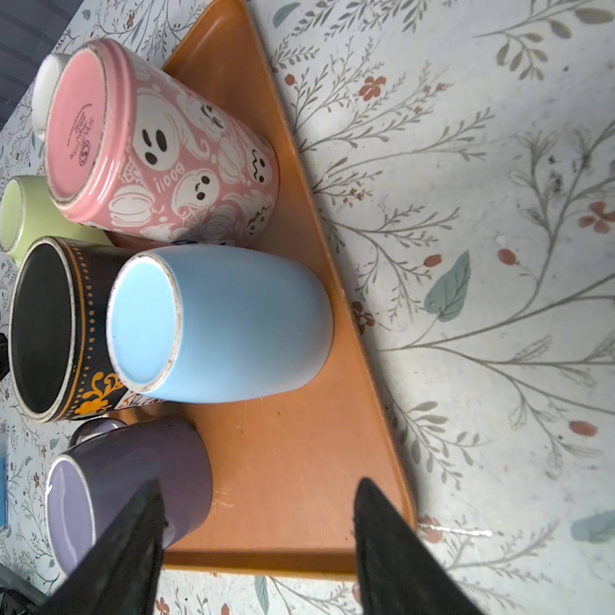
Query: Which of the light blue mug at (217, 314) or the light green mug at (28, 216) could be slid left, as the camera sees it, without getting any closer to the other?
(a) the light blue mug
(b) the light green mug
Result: (b)
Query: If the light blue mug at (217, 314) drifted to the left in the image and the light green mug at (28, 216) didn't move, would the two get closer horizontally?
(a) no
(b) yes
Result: (b)
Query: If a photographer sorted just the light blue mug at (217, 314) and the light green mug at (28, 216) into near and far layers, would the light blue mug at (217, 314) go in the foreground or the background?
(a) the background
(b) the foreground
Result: (b)
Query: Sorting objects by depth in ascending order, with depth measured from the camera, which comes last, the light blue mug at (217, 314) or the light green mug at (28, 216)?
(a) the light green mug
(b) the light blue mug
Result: (a)
